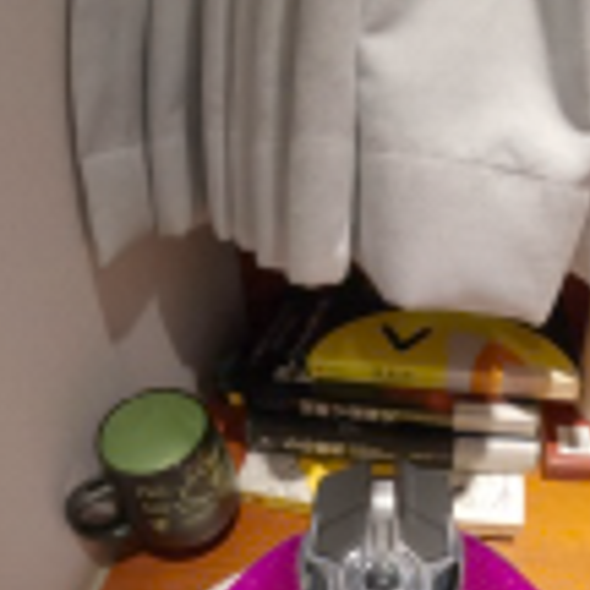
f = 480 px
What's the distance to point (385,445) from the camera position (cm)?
It's 33.0 cm away.
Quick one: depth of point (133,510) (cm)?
Close to 27.8 cm.
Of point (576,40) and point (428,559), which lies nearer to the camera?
That would be point (428,559).
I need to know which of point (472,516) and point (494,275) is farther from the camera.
It's point (472,516).
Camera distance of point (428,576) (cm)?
Its depth is about 10.0 cm.
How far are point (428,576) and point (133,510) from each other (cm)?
roughly 23.7 cm
